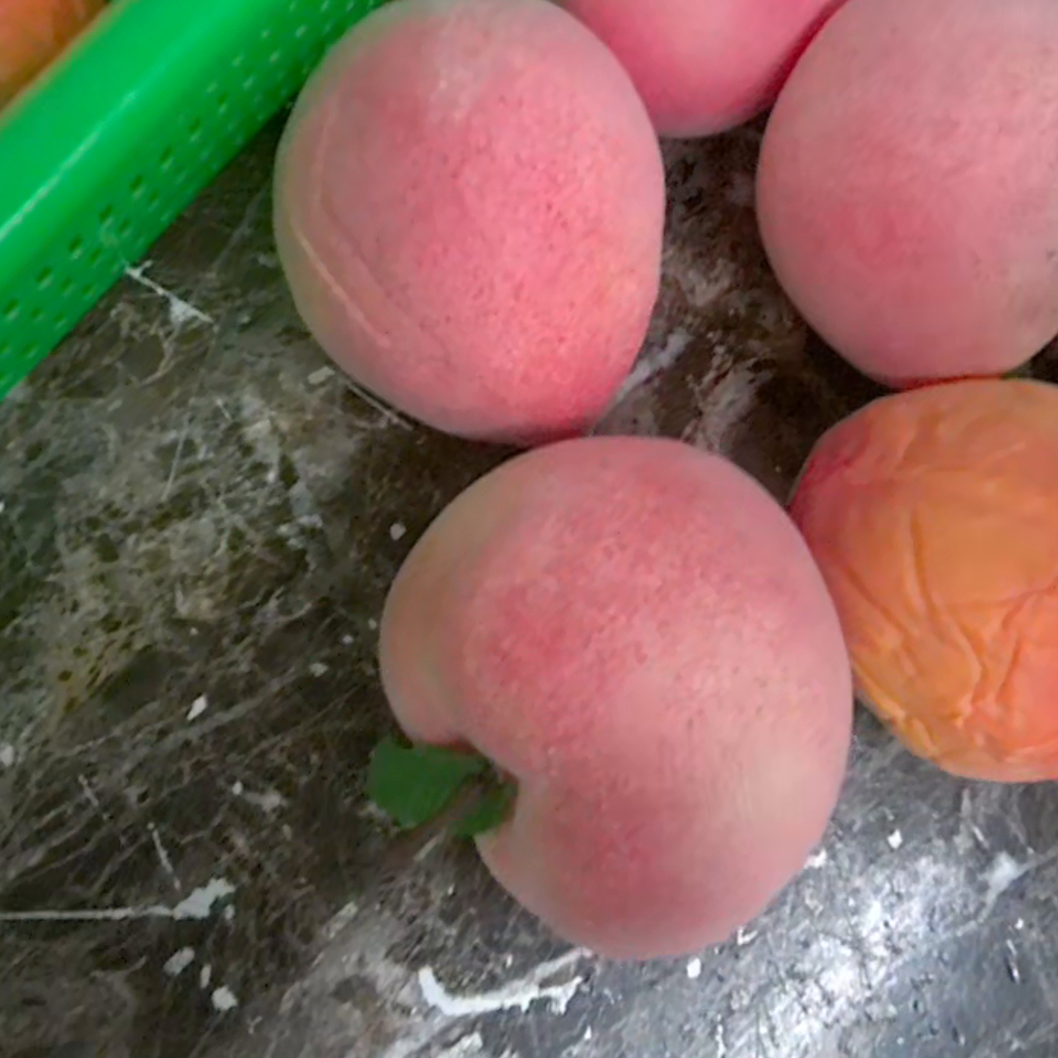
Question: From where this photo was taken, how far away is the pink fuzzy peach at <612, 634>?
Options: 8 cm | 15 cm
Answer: 15 cm

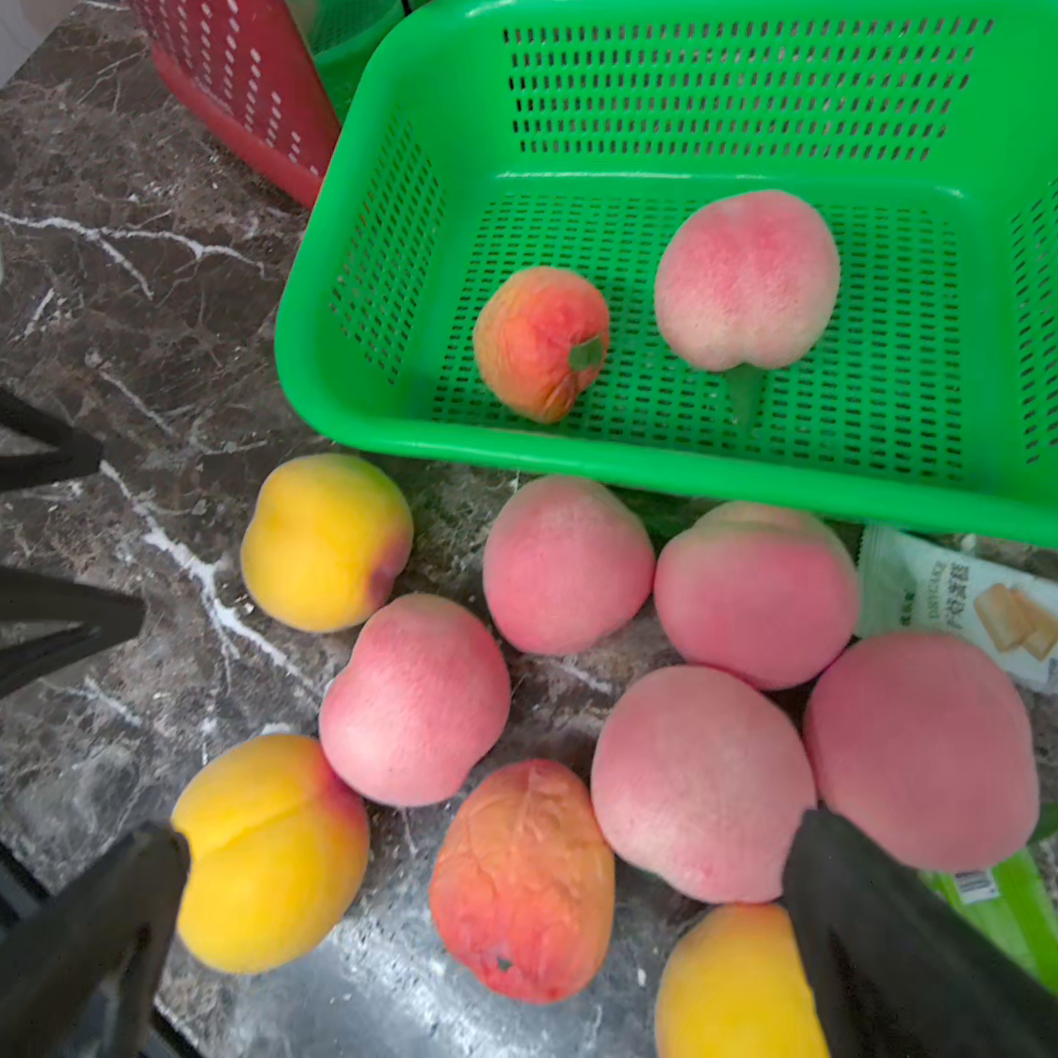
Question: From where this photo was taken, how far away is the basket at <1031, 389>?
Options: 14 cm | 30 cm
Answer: 30 cm

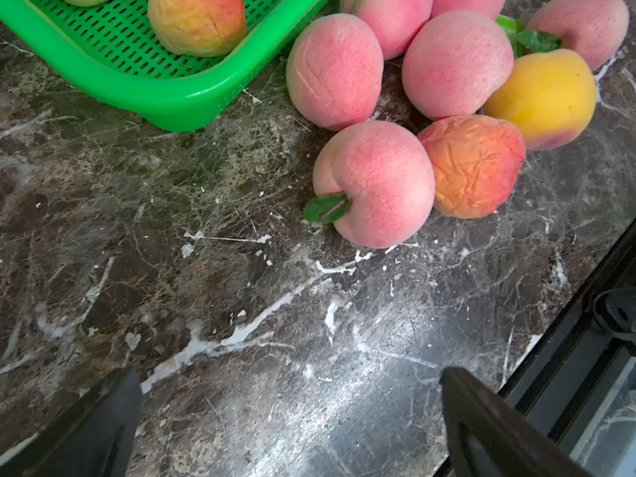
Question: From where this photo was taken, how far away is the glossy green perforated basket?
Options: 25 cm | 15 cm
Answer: 25 cm

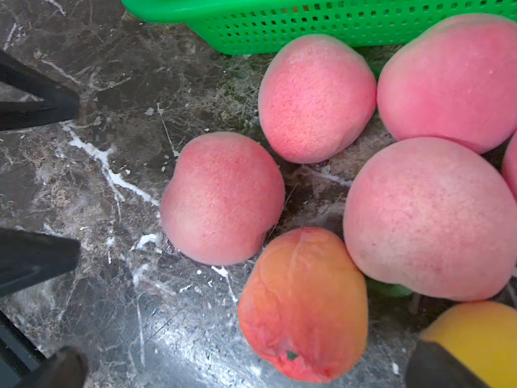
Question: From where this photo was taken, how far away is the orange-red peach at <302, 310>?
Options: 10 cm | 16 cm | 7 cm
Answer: 16 cm

